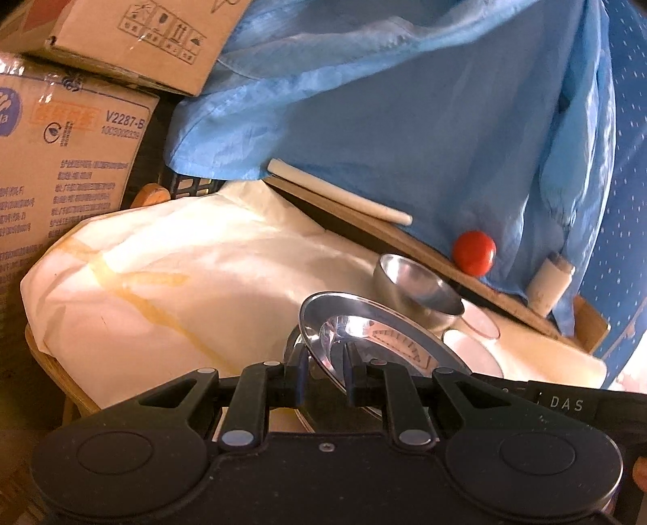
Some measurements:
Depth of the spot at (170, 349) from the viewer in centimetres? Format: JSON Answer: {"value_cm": 16.6}
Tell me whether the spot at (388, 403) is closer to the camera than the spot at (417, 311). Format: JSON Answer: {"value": true}
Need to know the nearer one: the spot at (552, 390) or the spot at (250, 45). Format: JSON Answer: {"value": "spot at (552, 390)"}
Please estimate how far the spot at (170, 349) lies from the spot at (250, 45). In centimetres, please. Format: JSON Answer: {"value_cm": 27.4}
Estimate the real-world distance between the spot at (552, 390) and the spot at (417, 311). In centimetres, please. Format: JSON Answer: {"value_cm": 19.7}
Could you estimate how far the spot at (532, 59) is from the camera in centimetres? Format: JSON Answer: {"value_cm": 30.6}
